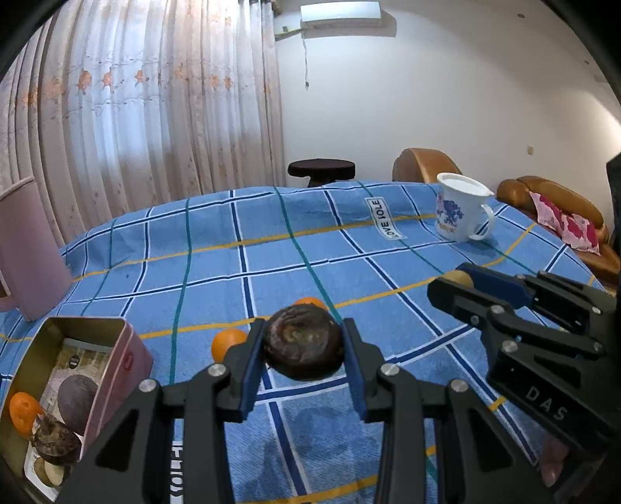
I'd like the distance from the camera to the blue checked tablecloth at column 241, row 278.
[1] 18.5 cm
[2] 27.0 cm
[2] 27.0 cm
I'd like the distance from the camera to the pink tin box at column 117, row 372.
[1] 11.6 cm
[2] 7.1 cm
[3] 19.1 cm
[1] 11.6 cm
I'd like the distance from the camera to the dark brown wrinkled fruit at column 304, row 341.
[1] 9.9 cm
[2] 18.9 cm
[1] 9.9 cm
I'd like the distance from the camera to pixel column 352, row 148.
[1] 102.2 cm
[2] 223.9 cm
[2] 223.9 cm
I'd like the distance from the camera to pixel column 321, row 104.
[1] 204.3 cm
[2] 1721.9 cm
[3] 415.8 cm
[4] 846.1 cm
[1] 204.3 cm
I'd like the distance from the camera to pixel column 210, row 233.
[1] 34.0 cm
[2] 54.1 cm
[1] 34.0 cm
